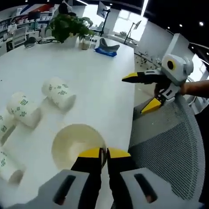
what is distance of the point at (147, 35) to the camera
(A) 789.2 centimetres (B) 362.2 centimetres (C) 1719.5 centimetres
(B)
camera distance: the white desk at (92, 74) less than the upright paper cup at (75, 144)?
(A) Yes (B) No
(B)
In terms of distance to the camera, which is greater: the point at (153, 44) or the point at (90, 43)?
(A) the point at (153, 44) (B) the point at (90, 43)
(A)
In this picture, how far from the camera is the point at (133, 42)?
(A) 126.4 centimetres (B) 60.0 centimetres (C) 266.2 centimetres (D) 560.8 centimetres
(C)
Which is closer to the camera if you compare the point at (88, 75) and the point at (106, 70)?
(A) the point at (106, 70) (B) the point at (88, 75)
(B)
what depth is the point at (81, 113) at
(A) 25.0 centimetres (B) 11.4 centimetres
(A)
